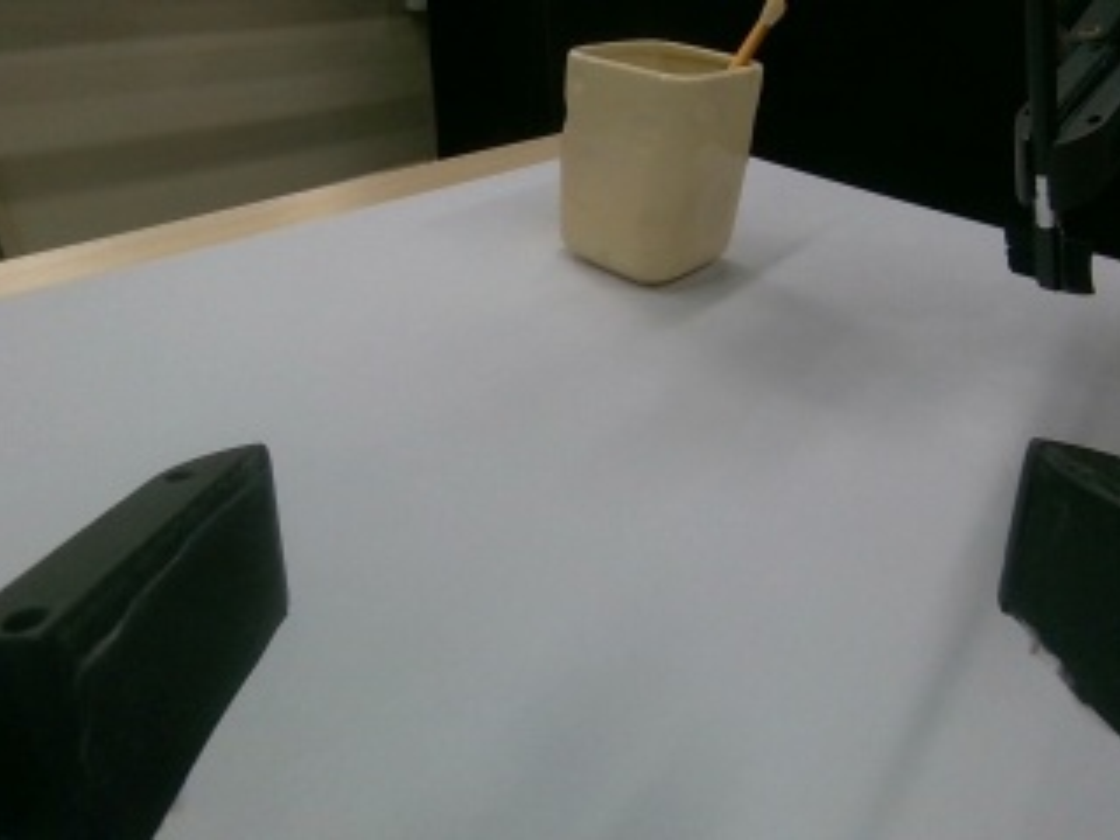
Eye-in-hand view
> Estimate the actual length of the cup at column 663, row 99.
a. 9 cm b. 20 cm c. 6 cm d. 14 cm
d
> Looking at the cup at column 663, row 99, how wide is it?
a. 10 cm b. 4 cm c. 16 cm d. 6 cm
a
> What's the z-distance of the cup at column 663, row 99 from the camera?
a. 36 cm b. 60 cm
a
